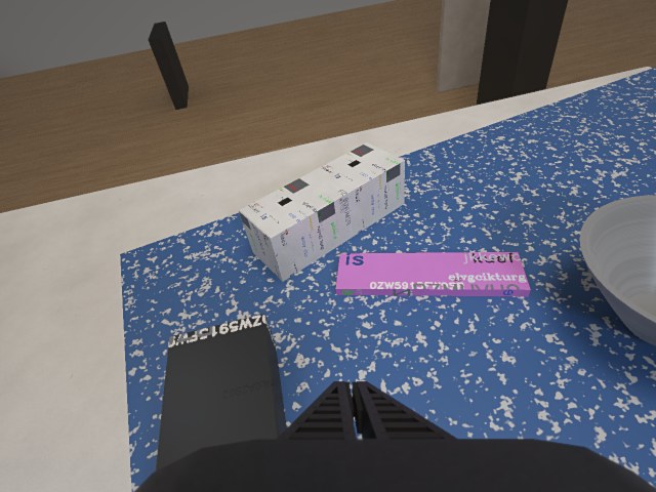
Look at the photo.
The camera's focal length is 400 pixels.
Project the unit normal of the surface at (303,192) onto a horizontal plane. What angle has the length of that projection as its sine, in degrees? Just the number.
0

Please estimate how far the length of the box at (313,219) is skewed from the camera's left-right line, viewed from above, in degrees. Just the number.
38

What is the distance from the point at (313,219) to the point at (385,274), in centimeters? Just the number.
5.9

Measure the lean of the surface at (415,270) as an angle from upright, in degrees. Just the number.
90

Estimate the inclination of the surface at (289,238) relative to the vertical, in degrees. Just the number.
0

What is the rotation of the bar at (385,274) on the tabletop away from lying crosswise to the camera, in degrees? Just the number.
6

